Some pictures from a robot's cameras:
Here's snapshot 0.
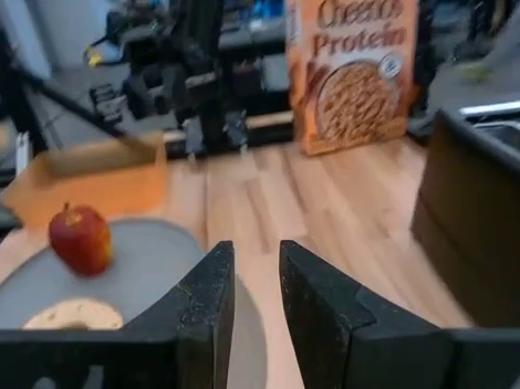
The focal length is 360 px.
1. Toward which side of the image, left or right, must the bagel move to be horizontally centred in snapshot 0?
Right
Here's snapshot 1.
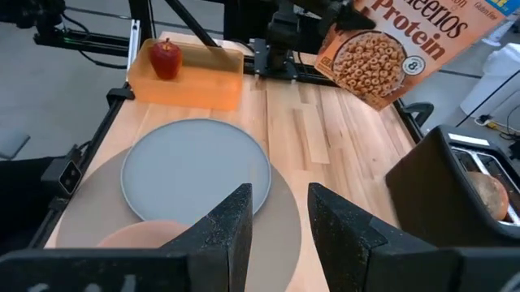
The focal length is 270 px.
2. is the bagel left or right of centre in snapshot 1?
Right
